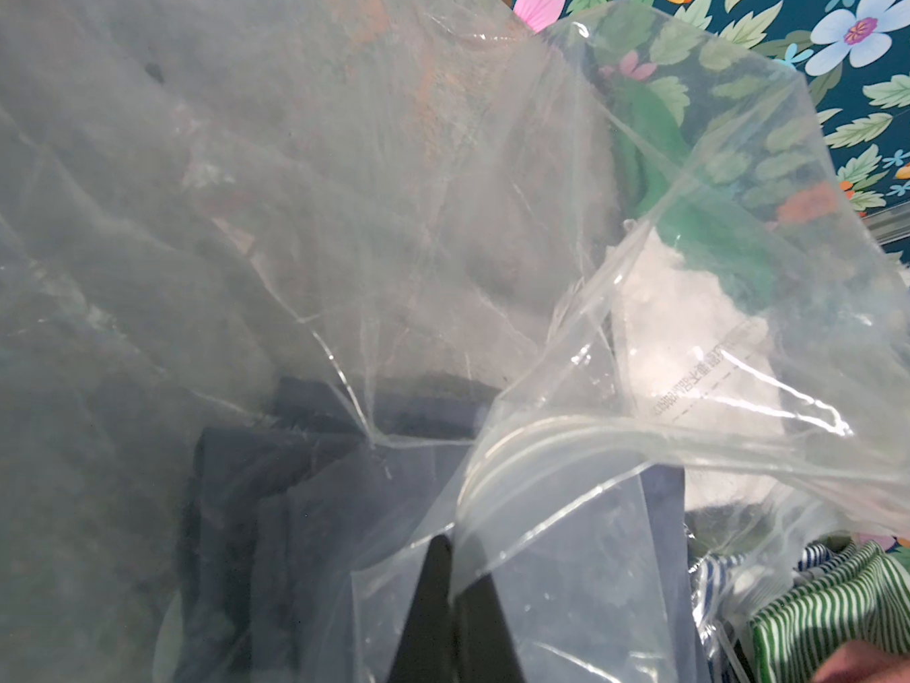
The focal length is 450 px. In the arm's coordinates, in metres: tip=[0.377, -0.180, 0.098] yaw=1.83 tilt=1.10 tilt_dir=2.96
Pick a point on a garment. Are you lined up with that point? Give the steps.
Garment: pixel (862, 674)
Where the gripper would land if it went straight down: (305, 551)
Gap right in the image ≈ 0.276 m
Gap up in the image ≈ -0.057 m
Image right, in the arm's axes = (cos(yaw), sin(yaw)) = (cos(1.83), sin(1.83)) = (-0.256, 0.967)
Image up, in the arm's axes = (-sin(yaw), cos(yaw)) = (-0.967, -0.256)
Move = gap right × image right + gap up × image up = 0.276 × (-0.256, 0.967) + (-0.057) × (-0.967, -0.256) = (-0.016, 0.281) m
Target = tip + move = (0.377, -0.180) + (-0.016, 0.281) = (0.361, 0.101) m
Distance to move = √((-0.016)² + 0.281²) = 0.281 m
Lined up (within 0.02 m)? 0.281 ≥ 0.02, so no
